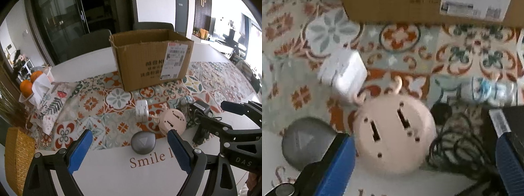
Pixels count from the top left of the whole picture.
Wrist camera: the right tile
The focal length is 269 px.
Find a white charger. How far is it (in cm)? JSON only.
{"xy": [343, 73], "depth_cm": 24.0}
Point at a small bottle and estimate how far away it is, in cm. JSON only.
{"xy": [486, 92], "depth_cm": 24.5}
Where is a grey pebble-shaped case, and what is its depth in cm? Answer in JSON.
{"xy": [303, 143], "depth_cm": 22.0}
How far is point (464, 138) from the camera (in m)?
0.213
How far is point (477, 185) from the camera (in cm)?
18.0
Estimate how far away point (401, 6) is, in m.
0.300
